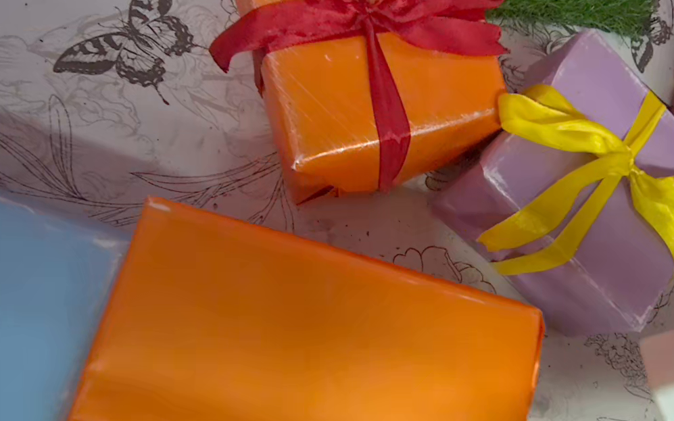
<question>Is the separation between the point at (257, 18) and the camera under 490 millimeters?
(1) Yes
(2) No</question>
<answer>1</answer>
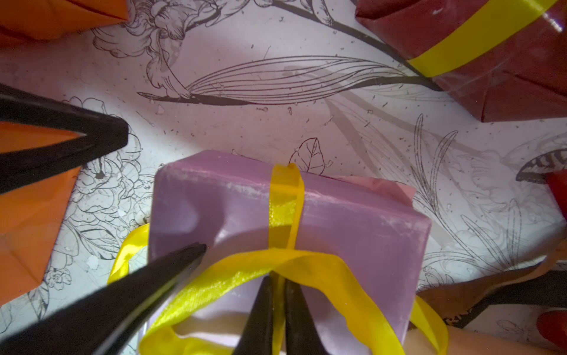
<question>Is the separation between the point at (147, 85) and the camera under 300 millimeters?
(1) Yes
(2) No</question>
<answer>1</answer>
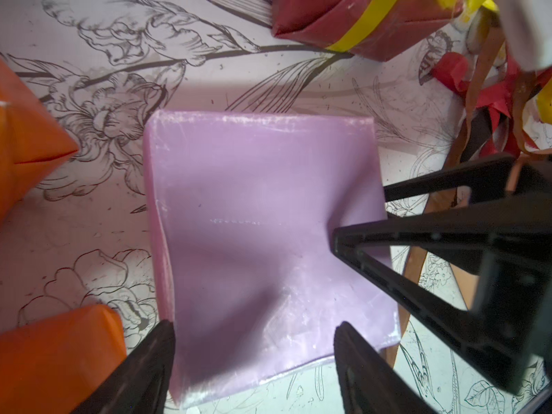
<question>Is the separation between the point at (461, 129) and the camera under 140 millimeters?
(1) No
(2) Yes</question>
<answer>1</answer>
